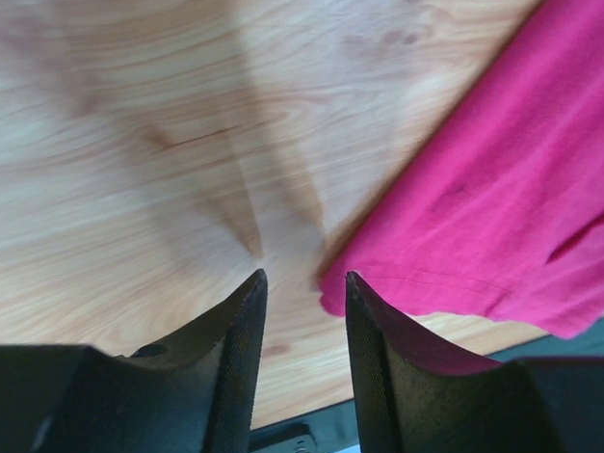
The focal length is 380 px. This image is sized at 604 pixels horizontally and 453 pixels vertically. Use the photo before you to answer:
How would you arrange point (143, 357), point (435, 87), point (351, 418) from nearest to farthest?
point (143, 357), point (435, 87), point (351, 418)

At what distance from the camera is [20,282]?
13.0 centimetres

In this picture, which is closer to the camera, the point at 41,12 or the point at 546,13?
the point at 41,12

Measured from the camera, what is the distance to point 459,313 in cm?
21.3

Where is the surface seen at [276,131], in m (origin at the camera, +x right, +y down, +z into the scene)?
(-0.008, -0.029, 0.114)

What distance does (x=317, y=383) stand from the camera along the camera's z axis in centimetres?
25.6

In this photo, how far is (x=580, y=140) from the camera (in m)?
0.140

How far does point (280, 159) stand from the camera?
0.121 metres

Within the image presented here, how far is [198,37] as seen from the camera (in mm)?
91

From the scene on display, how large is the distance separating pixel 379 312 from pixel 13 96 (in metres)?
0.105

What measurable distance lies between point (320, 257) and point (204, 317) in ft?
0.239

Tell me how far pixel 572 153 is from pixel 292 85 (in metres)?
0.116

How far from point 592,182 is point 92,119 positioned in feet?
0.652

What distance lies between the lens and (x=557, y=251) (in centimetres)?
20.4

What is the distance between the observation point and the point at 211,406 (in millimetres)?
64

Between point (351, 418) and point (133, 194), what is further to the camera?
point (351, 418)

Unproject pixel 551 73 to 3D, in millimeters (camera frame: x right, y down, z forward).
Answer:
(78, -48, 116)

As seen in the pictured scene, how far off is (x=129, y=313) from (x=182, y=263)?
36mm

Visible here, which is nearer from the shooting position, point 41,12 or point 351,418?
point 41,12

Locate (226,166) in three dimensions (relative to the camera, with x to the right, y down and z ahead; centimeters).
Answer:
(-2.3, -1.9, 11.8)

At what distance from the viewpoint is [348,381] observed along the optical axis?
0.881 feet

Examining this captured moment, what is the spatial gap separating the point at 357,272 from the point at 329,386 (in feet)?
0.458

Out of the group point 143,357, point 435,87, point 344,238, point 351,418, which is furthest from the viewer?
point 351,418
